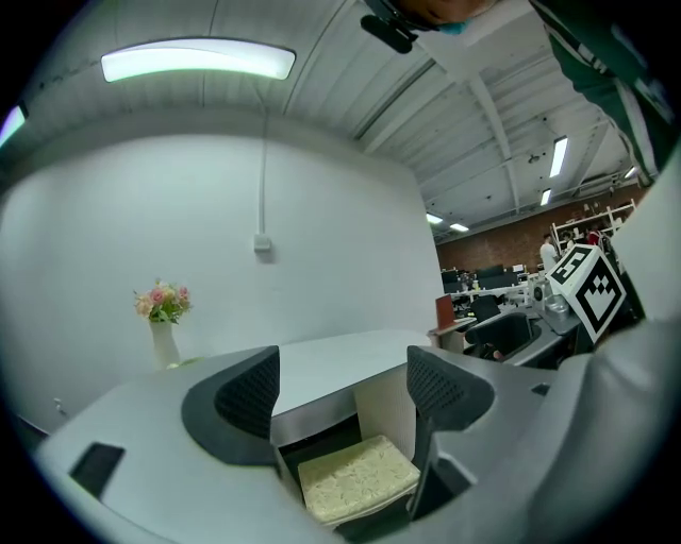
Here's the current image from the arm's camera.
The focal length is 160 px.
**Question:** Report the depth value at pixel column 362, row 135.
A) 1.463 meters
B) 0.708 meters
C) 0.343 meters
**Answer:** A) 1.463 meters

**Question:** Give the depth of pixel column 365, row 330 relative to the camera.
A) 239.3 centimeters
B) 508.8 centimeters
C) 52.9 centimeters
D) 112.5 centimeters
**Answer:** D) 112.5 centimeters

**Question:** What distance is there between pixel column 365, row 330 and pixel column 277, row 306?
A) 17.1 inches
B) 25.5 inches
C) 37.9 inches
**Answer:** B) 25.5 inches

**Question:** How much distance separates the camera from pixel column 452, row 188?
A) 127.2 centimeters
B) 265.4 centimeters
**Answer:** B) 265.4 centimeters

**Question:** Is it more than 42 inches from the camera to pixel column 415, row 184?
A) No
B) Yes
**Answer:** B) Yes

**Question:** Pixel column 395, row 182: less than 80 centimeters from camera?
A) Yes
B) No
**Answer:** B) No

